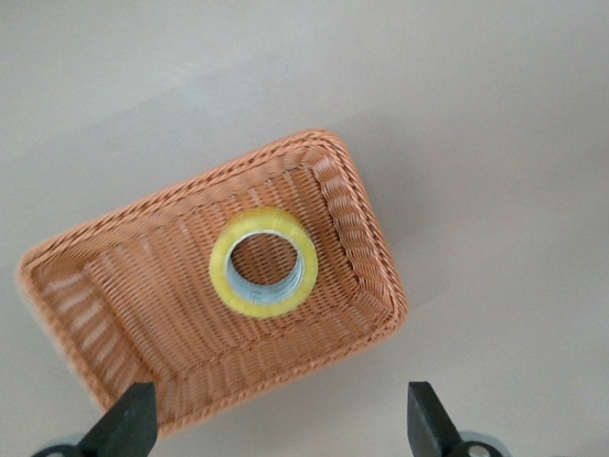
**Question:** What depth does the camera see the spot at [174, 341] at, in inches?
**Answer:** The spot at [174, 341] sits about 19.8 in away.

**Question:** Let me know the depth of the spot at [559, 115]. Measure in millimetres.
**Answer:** Its depth is about 502 mm.

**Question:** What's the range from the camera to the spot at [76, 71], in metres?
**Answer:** That's 0.433 m.

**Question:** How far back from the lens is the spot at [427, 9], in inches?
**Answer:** It's 18.1 in away.

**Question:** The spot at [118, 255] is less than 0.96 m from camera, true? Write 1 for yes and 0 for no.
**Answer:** 1

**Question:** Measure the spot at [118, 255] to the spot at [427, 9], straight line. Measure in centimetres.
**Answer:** I get 43.2 cm.

